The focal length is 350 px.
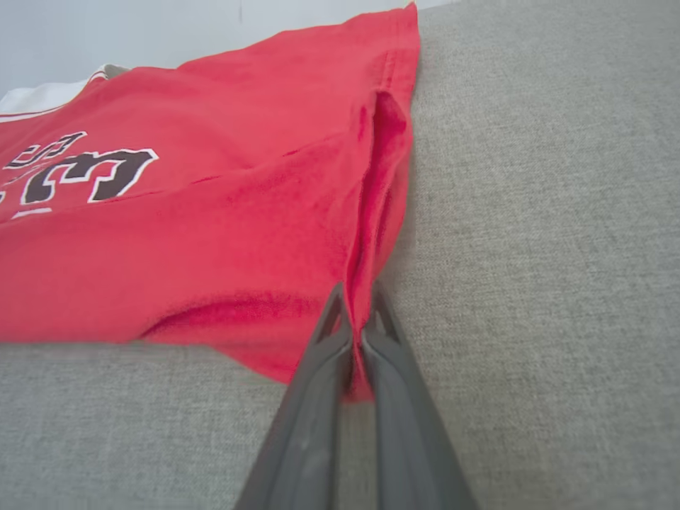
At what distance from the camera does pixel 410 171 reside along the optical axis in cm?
15.0

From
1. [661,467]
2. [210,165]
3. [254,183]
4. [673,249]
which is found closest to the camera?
[661,467]

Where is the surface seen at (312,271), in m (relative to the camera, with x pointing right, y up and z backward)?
(-0.010, -0.006, -0.129)

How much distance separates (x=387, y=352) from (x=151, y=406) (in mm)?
92

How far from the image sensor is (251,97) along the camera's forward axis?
22.7cm

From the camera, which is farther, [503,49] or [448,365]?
[503,49]

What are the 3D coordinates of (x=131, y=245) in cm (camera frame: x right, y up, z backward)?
(-9.0, 0.4, -15.9)

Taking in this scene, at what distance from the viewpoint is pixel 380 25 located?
24.2 cm

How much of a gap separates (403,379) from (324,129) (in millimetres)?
145

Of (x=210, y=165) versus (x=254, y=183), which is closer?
(x=254, y=183)

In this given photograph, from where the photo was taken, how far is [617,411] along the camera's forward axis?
0.08 m

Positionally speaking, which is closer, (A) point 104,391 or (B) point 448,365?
(B) point 448,365

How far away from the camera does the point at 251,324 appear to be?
0.415 ft

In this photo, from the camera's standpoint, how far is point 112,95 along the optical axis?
27.8 cm

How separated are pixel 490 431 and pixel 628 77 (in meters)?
0.18

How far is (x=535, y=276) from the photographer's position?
106 mm

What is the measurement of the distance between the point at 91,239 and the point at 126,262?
0.088ft

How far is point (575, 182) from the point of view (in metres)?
0.12

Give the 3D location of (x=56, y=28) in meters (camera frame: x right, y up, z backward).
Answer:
(-0.380, 0.304, -0.502)

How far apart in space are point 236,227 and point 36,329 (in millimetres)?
95

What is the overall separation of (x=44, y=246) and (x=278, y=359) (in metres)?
0.13

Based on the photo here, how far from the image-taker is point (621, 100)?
14.7cm

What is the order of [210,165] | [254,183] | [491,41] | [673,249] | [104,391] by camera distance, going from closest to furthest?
[673,249] → [104,391] → [254,183] → [210,165] → [491,41]
